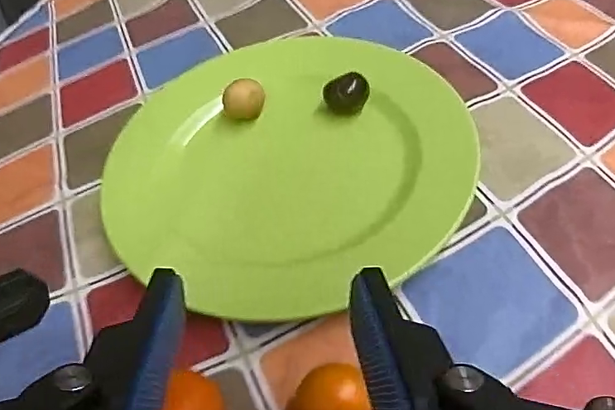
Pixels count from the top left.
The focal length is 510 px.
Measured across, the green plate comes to 21.4 cm.
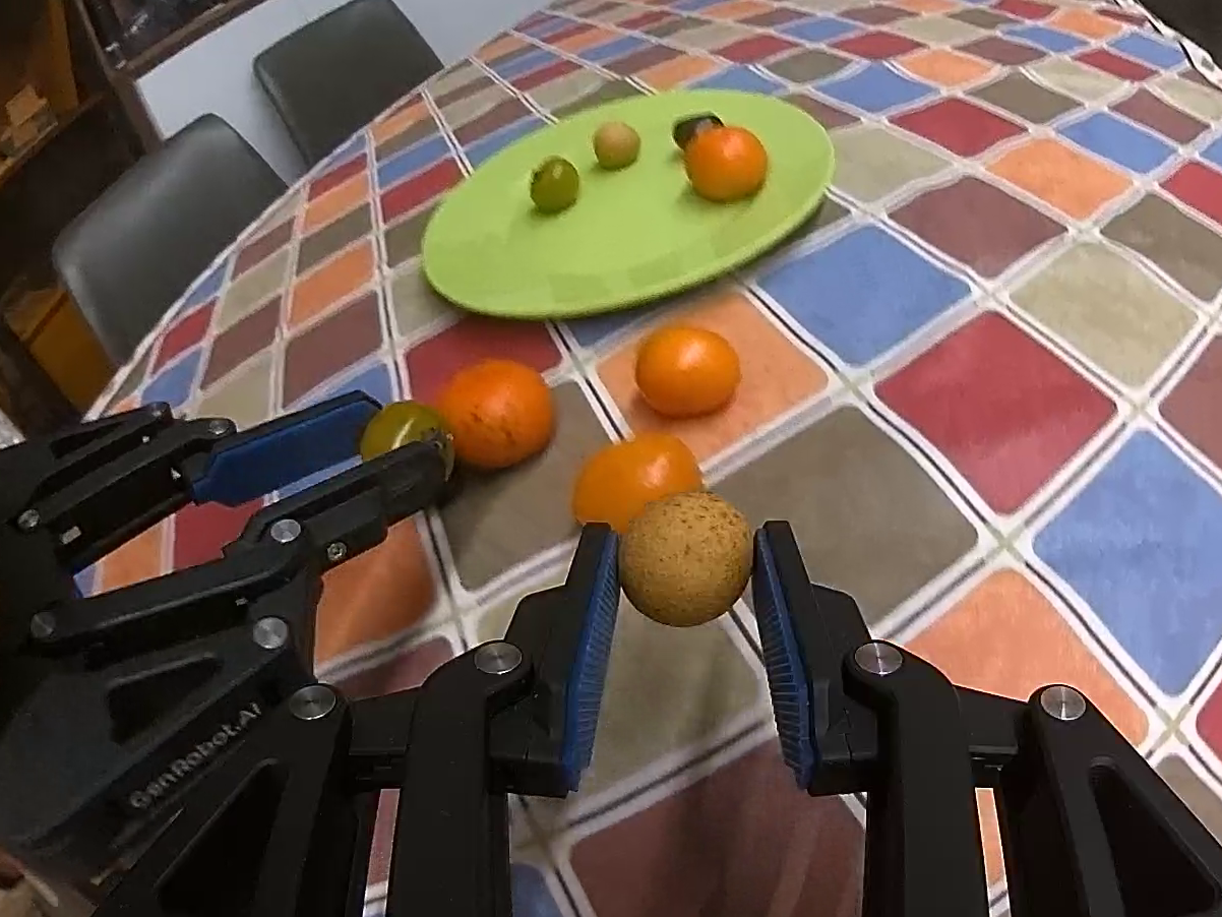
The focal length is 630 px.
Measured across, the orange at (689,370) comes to 3.5 cm.
